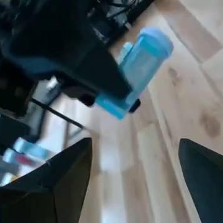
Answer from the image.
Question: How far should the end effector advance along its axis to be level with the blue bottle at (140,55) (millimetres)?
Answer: 38 mm

